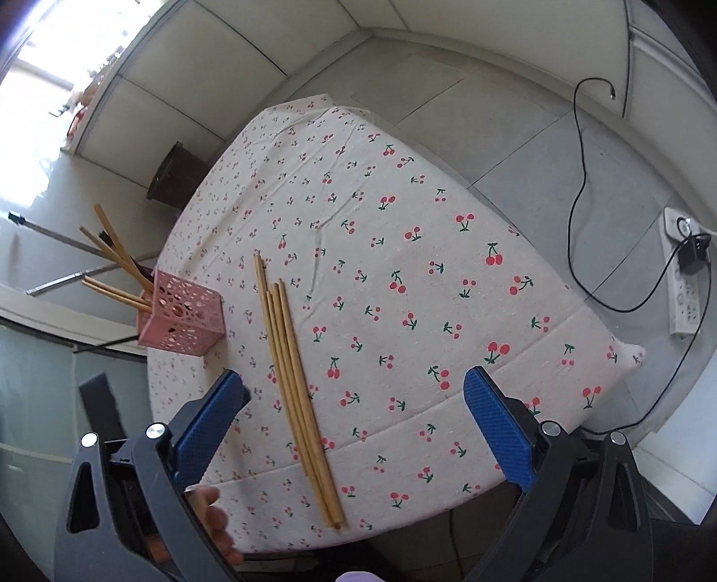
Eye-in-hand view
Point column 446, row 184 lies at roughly 8in from the camera.
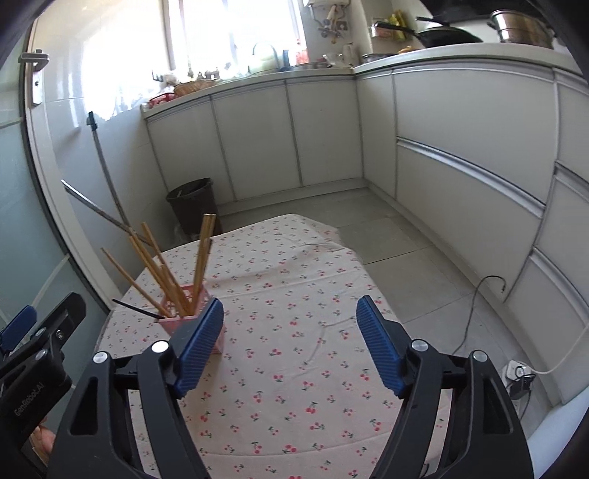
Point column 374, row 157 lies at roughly 44in from the camera.
